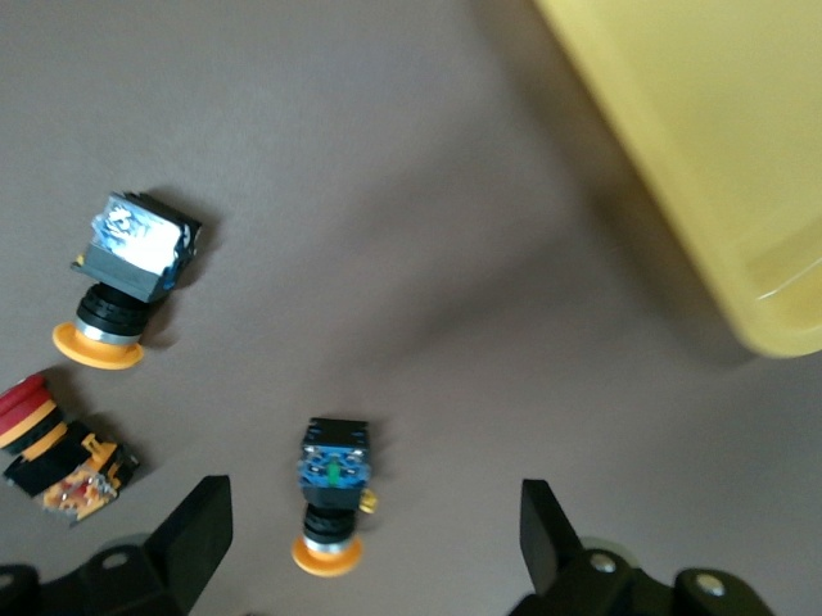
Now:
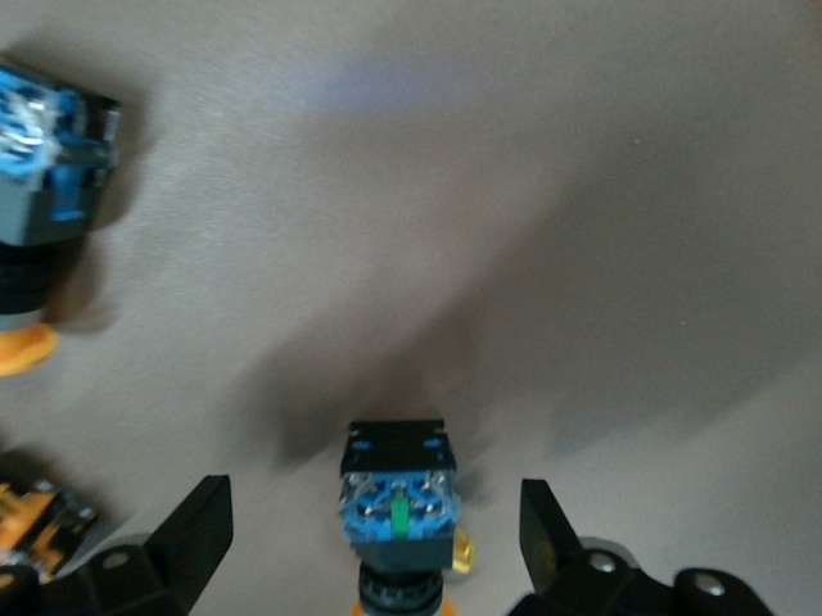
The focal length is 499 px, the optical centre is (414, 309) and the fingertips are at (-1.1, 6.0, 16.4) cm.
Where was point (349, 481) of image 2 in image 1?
[306, 450]
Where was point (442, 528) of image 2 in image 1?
[358, 484]
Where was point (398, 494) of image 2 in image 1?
[333, 461]
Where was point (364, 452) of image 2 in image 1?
[316, 434]
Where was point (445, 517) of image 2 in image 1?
[360, 478]
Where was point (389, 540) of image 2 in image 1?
[325, 488]
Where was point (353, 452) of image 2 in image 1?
[310, 434]
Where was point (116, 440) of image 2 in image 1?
[161, 415]
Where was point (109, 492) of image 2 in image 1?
[150, 448]
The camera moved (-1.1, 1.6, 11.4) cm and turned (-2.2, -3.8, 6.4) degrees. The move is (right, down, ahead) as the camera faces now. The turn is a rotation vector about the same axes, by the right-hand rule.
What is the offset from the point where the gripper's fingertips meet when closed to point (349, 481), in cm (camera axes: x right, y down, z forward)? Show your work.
In image 1: (306, 450)
Lens distortion: small
Without the rotation = (306, 450) rotated by (2.2, 3.8, -6.4) degrees = (356, 437)
Disparity in y = 437 − 481 = -44 px
Pixels from centre = 437 − 309 = 128 px
Depth = (focal length × move down − pixels from centre × move ahead) / disparity = (499 × 1.6 − 128 × 11.4) / (-44) = (798.4 − 1459.2) / (-44) = -660.8 / (-44) = 15.0 cm
Right of the camera = (x − centre x) × depth / focal length = (349 − 414) × 15.0 / 499 = -2.0 cm
Down from the camera = (y − centre y) × depth / focal length = (481 − 309) × 15.0 / 499 = 5.2 cm
Offset = (right, down, depth) − fingertips = (-2.0, 5.2, 15.0) − (-1.1, 6.0, 16.4) = (-0.9, -0.8, -1.4) cm
Would closing now pinch that exact spot? yes
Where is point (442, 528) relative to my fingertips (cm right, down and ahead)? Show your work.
In image 1: (358, 484)
Lens distortion: small
Without the rotation = (358, 484) rotated by (2.2, 3.8, -6.4) degrees = (410, 465)
Disparity in y = 465 − 528 = -63 px
Pixels from centre = 465 − 309 = 156 px
Depth = (focal length × move down − pixels from centre × move ahead) / disparity = (499 × 1.6 − 156 × 11.4) / (-63) = (798.4 − 1778.4) / (-63) = -980 / (-63) = 15.6 cm
Right of the camera = (x − centre x) × depth / focal length = (442 − 414) × 15.6 / 499 = 0.9 cm
Down from the camera = (y − centre y) × depth / focal length = (528 − 309) × 15.6 / 499 = 6.8 cm
Offset = (right, down, depth) − fingertips = (0.9, 6.8, 15.6) − (-1.1, 6.0, 16.4) = (2.0, 0.8, -0.8) cm
Would closing now pinch that exact spot? yes
